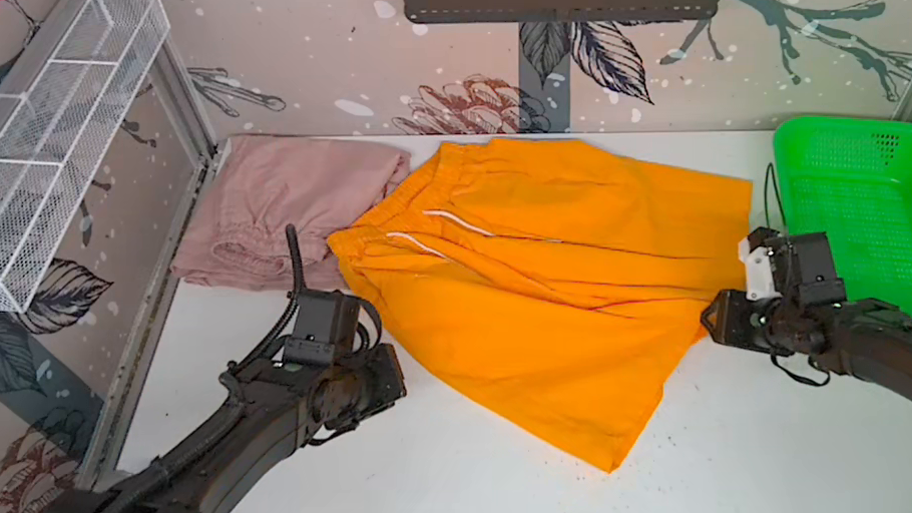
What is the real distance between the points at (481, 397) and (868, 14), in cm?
79.8
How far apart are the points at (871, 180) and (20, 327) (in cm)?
119.5
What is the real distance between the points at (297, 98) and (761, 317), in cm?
80.9
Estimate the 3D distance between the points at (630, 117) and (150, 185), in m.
0.781
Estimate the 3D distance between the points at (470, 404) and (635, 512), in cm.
23.7
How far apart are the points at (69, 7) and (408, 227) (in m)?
0.513
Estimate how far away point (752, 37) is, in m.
1.126
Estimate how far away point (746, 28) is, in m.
1.116
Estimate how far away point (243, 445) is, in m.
0.542
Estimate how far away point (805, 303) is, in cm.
74.7
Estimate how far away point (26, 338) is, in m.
0.843
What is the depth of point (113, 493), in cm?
46.0
